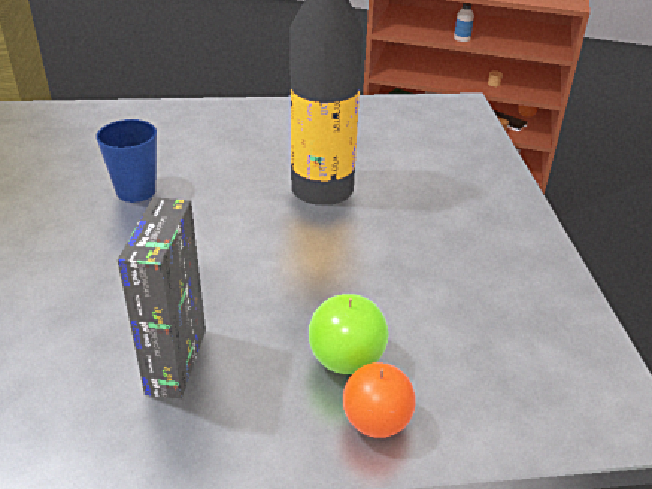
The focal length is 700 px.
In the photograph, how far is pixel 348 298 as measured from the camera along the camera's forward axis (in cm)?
69.8

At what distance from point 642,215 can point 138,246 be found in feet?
7.784

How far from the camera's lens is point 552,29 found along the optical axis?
7.521 feet

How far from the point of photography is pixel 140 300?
2.001 ft

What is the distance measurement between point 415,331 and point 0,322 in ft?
1.468

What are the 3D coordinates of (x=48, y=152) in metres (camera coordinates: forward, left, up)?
(1.031, 0.408, 0.135)

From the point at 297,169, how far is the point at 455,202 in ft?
0.734

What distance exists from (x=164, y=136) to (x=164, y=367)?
0.511 m

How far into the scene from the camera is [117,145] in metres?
0.939

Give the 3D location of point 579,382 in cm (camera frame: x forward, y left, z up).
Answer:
(71.5, -26.0, -14.1)

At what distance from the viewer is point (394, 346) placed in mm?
748

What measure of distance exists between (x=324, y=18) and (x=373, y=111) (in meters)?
0.376

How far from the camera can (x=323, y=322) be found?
0.683m

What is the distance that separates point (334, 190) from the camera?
0.933 m

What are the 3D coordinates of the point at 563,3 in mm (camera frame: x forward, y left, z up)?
(2043, -712, 723)

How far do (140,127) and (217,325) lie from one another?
1.061 feet

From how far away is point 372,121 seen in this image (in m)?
1.130

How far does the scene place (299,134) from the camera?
2.926ft
